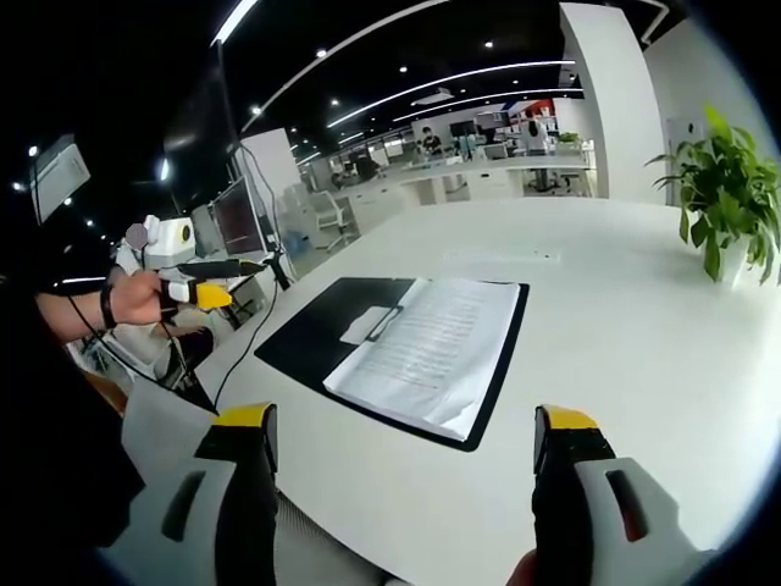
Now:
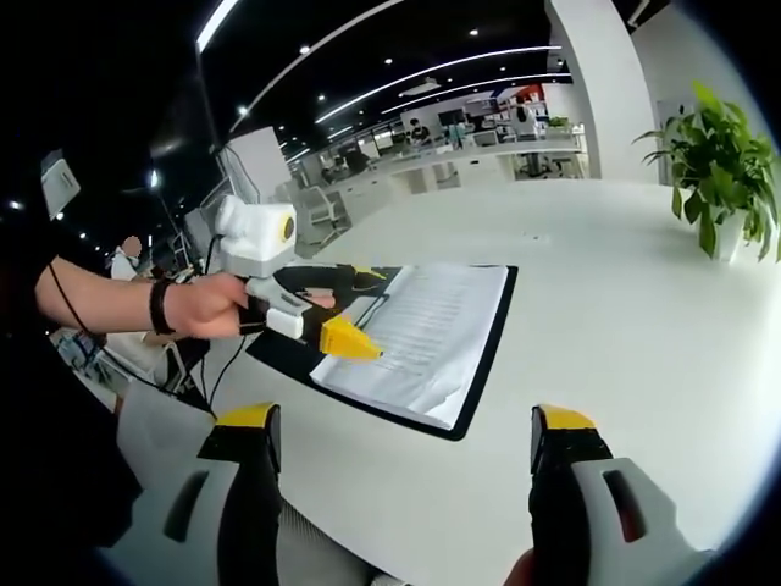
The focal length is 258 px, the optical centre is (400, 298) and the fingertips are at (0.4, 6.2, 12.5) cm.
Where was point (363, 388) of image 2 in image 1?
[377, 398]
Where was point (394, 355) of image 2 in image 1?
[409, 368]
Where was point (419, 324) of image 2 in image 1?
[433, 338]
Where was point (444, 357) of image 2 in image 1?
[458, 371]
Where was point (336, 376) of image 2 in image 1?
[350, 385]
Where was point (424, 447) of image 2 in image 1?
[436, 456]
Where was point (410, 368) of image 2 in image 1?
[425, 380]
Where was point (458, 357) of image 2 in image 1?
[472, 371]
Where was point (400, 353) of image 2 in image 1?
[415, 365]
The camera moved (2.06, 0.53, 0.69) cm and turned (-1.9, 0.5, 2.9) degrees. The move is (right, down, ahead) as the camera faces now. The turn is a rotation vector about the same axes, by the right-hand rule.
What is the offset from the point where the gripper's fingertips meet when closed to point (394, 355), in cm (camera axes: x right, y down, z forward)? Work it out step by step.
Match in image 1: (409, 368)
Lens distortion: small
With the camera's turn undone = (409, 368) rotated by (1.9, -0.5, -2.9) degrees = (410, 358)
Shift in x = 410 − 394 = 16 px
Pixels from centre = 410 − 400 = 10 px
Depth = (focal length × move right − pixels from centre × move ahead) ÷ shift = (258 × 2.06 − 10 × 0.69) ÷ 16 = (531.48 − 6.9) ÷ 16 = 524.58 ÷ 16 = 32.8 cm
Right of the camera ≈ -0.7 cm
Down from the camera ≈ 7.4 cm
From the fingertips = (right, down, depth) − fingertips = (-0.7, 7.4, 32.8) − (0.4, 6.2, 12.5) = (-1.1, 1.2, 20.3) cm
Would closing now pinch that exact spot? no
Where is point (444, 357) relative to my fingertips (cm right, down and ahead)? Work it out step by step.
Match in image 1: (458, 371)
Lens distortion: too large to triangulate
Depth by eye ≈ 29.9 cm
Right of the camera ≈ 5.2 cm
Down from the camera ≈ 7.0 cm
From the fingertips = (right, down, depth) − fingertips = (5.2, 7.0, 29.9) − (0.4, 6.2, 12.5) = (4.8, 0.8, 17.4) cm
Would closing now pinch that exact spot? no
